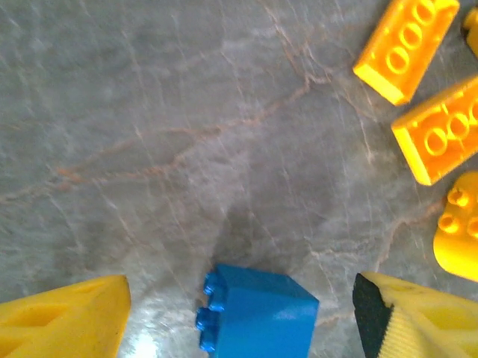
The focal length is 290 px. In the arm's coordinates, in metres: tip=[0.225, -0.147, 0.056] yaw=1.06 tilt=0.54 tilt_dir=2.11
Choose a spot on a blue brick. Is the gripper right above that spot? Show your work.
Blue brick: at (258, 317)
Where the gripper would land: (212, 254)
Error right in the image ≈ 0.011 m
Error up in the image ≈ -0.018 m
Image right, in the arm's axes = (cos(yaw), sin(yaw)) = (cos(1.06), sin(1.06)) = (0.489, 0.872)
Image up, in the arm's axes = (-sin(yaw), cos(yaw)) = (-0.872, 0.489)
Move = error right × image right + error up × image up = 0.011 × (0.489, 0.872) + (-0.018) × (-0.872, 0.489) = (0.021, 0.001) m
New position = tip + move = (0.225, -0.147) + (0.021, 0.001) = (0.246, -0.146) m
Length of the move = √(0.021² + 0.001²) = 0.021 m
Lined up (within 0.02 m)? 0.021 ≥ 0.02, so no
